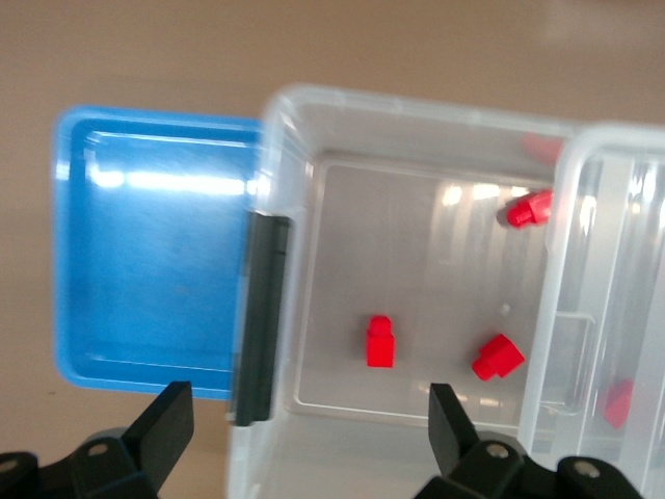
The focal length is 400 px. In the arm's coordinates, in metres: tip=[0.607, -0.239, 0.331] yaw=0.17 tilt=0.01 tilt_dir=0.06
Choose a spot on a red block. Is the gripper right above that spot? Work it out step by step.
Red block: pixel (379, 332)
Spot straight below the gripper: (324, 280)
Gap right in the image ≈ 0.064 m
Gap up in the image ≈ -0.059 m
Image right, in the arm's axes = (cos(yaw), sin(yaw)) = (cos(0.17), sin(0.17)) = (0.986, 0.169)
Image up, in the arm's axes = (-sin(yaw), cos(yaw)) = (-0.169, 0.986)
Move = gap right × image right + gap up × image up = 0.064 × (0.986, 0.169) + (-0.059) × (-0.169, 0.986) = (0.073, -0.047) m
Goal = tip + move = (0.607, -0.239) + (0.073, -0.047) = (0.680, -0.286) m
Length of the move = √(0.073² + (-0.047)²) = 0.087 m
Lined up (within 0.02 m)? 0.087 ≥ 0.02, so no
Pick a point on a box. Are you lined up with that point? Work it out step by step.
Box: pixel (389, 189)
Spot straight below the gripper: (324, 280)
Gap right in the image ≈ 0.080 m
Gap up in the image ≈ 0.109 m
Image right, in the arm's axes = (cos(yaw), sin(yaw)) = (cos(0.17), sin(0.17)) = (0.986, 0.169)
Image up, in the arm's axes = (-sin(yaw), cos(yaw)) = (-0.169, 0.986)
Move = gap right × image right + gap up × image up = 0.080 × (0.986, 0.169) + 0.109 × (-0.169, 0.986) = (0.060, 0.121) m
Goal = tip + move = (0.607, -0.239) + (0.060, 0.121) = (0.667, -0.118) m
Length of the move = √(0.060² + 0.121²) = 0.135 m
Lined up (within 0.02 m)? 0.135 ≥ 0.02, so no
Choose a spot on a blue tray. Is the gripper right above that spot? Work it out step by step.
Blue tray: pixel (156, 186)
Spot straight below the gripper: (324, 280)
Gap right in the image ≈ -0.200 m
Gap up in the image ≈ 0.118 m
Image right, in the arm's axes = (cos(yaw), sin(yaw)) = (cos(0.17), sin(0.17)) = (0.986, 0.169)
Image up, in the arm's axes = (-sin(yaw), cos(yaw)) = (-0.169, 0.986)
Move = gap right × image right + gap up × image up = -0.200 × (0.986, 0.169) + 0.118 × (-0.169, 0.986) = (-0.217, 0.083) m
Goal = tip + move = (0.607, -0.239) + (-0.217, 0.083) = (0.390, -0.156) m
Length of the move = √((-0.217)² + 0.083²) = 0.232 m
Lined up (within 0.02 m)? 0.232 ≥ 0.02, so no
